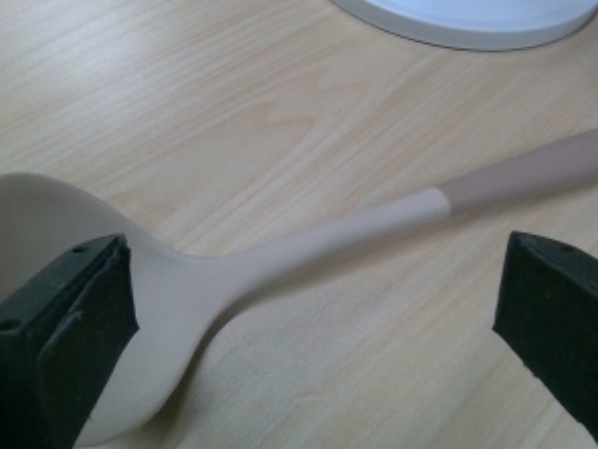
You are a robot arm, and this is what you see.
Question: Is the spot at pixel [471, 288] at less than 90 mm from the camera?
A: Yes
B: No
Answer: B

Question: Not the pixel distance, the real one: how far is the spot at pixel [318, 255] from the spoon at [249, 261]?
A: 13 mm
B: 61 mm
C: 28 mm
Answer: C

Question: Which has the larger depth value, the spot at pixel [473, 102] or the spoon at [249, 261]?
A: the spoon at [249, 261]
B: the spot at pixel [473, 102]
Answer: B

